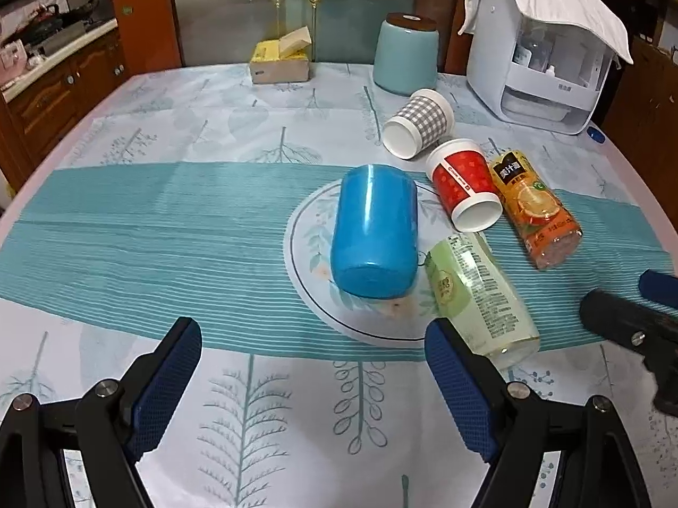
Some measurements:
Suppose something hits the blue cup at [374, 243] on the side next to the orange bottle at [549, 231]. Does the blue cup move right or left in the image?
Left
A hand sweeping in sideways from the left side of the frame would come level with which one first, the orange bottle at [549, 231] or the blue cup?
The blue cup
